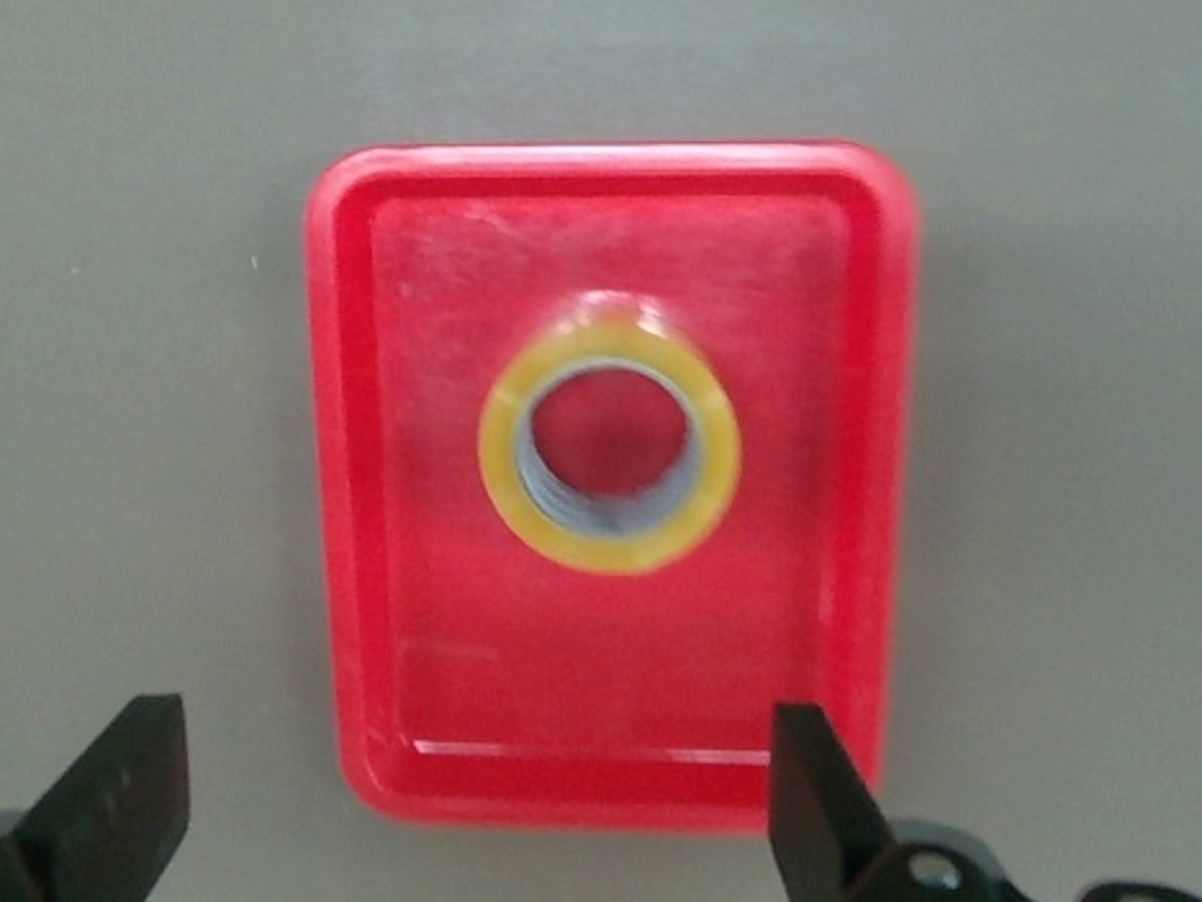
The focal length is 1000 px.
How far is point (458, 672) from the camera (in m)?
0.51
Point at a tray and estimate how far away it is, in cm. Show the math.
Position in the image: (471, 309)
Opposite edges: (322, 488), (900, 488)
Apparent span = 900 - 322 = 578 px
Actual span ≈ 26.7 cm
Depth = focal length · actual span / apparent span = 1000 · 26.7 / 578 = 46.2 cm
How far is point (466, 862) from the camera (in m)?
0.54
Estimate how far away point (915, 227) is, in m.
0.42
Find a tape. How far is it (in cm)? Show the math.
Position in the image: (612, 548)
Opposite edges: (518, 355), (703, 540)
Apparent span = √((703 - 518)² + (540 - 355)²) = 262 px
Actual span ≈ 11.3 cm
Depth = focal length · actual span / apparent span = 1000 · 11.3 / 262 = 43.1 cm
